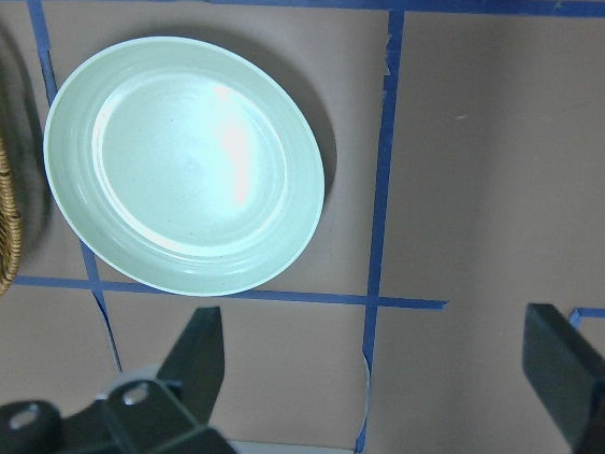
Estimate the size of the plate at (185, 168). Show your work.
Real size ~ 19.2 cm
Opposite edges: (53, 101), (313, 231)
Size in pixels = sqrt((313 - 53)**2 + (231 - 101)**2) = 291 px
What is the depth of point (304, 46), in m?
0.33
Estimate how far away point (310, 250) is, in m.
0.40
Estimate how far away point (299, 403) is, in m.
0.48
